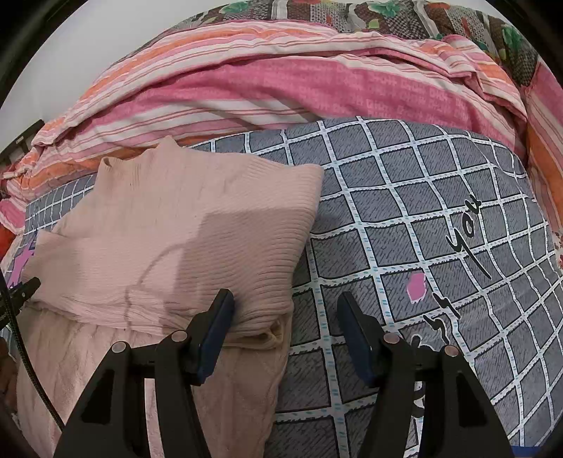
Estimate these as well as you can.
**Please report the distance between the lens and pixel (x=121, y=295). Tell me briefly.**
From the viewpoint of this photo, pixel (x=121, y=295) is 12.4 centimetres away.

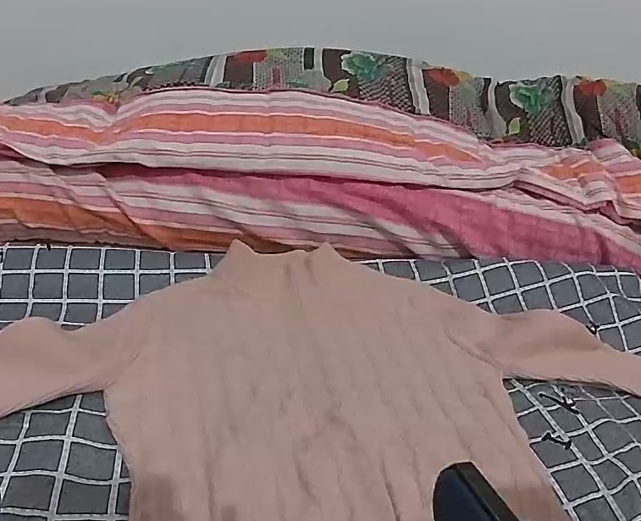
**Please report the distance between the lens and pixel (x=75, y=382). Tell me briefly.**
From the viewpoint of this photo, pixel (x=75, y=382) is 41.0 centimetres away.

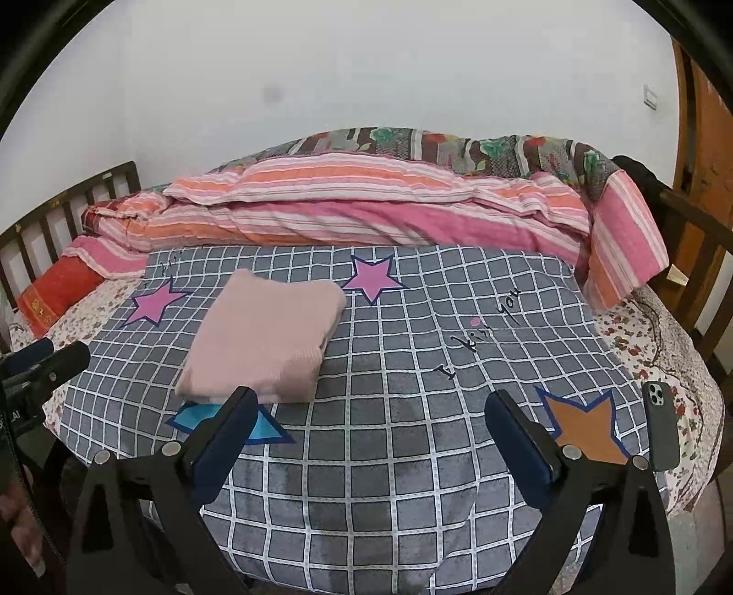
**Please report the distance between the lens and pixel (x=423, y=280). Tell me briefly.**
From the viewpoint of this photo, pixel (x=423, y=280) is 51.6 centimetres away.

